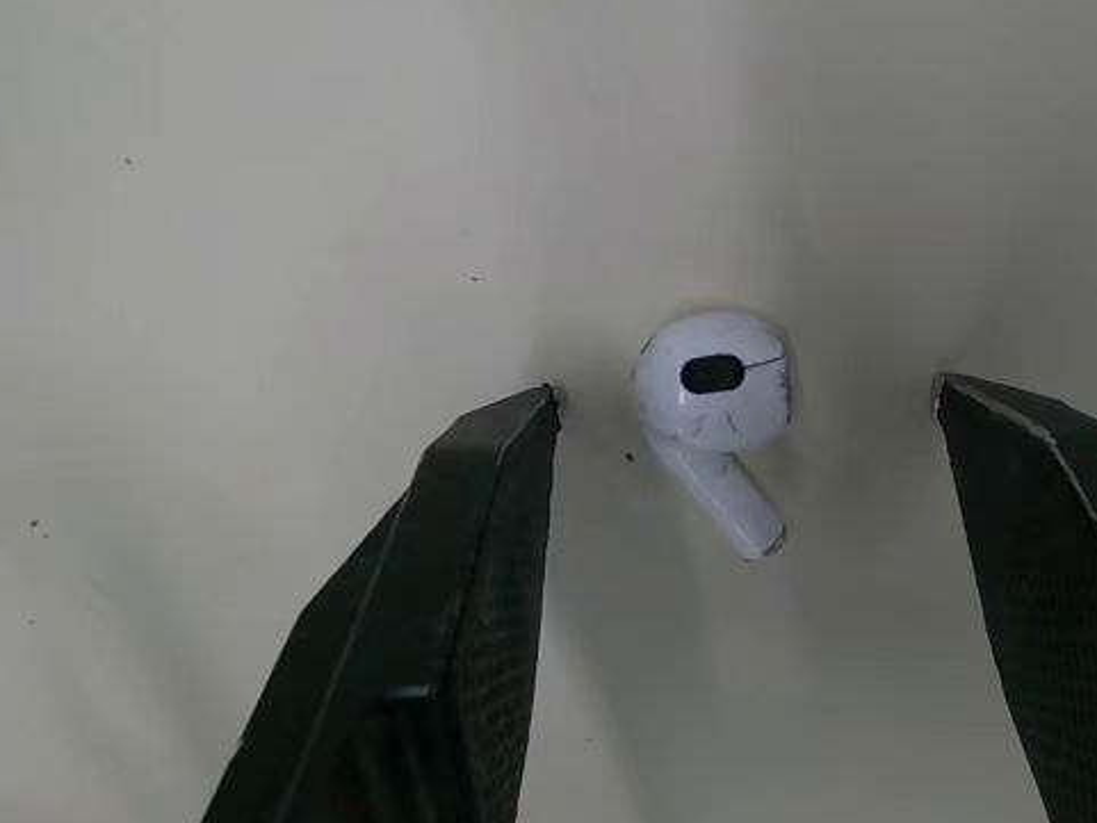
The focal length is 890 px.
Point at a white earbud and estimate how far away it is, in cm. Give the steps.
Position in the image: (712, 381)
Opposite edges: (646, 435), (776, 435)
Apparent size = 776 - 646 = 130 px
Actual size ≈ 1.4 cm
Depth = focal length · actual size / apparent size = 890 · 1.4 / 130 = 9.6 cm
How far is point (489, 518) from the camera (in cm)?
7.2
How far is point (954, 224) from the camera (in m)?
0.094
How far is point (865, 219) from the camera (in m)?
0.094
